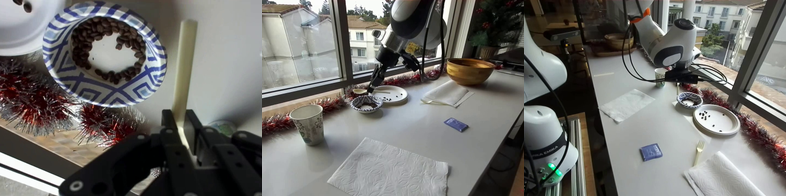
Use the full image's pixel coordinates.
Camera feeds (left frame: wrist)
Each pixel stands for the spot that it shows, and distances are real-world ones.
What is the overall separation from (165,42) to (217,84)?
0.113 m

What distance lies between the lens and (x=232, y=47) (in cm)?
25.6

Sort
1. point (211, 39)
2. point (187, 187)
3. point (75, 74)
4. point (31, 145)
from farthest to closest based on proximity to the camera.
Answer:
point (31, 145) > point (75, 74) > point (211, 39) > point (187, 187)

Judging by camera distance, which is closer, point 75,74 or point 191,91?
point 75,74

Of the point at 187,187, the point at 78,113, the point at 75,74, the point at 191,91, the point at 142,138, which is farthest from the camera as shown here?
the point at 78,113

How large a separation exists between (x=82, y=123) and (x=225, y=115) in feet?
0.847

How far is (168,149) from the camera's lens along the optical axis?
0.324ft

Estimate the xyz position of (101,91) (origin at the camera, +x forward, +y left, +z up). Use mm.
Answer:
(301, 43, 10)

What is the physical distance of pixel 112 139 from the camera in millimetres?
368

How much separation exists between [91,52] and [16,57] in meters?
0.104

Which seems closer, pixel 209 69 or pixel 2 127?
pixel 209 69

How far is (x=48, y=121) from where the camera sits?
0.303m

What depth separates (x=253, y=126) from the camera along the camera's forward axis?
374mm

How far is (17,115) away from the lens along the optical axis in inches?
11.67

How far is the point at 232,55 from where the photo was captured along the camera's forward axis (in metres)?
0.264

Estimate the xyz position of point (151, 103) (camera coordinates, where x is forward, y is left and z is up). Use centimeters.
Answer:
(34.9, -3.7, -0.9)

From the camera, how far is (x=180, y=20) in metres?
0.237

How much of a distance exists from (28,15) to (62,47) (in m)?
0.051

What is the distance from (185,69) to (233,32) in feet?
0.477

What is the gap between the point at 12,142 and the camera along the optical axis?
41.2 cm

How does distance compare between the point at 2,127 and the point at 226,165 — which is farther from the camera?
the point at 2,127

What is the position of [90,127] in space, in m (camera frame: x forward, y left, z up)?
(0.346, 0.069, -0.050)

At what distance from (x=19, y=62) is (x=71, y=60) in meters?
0.076
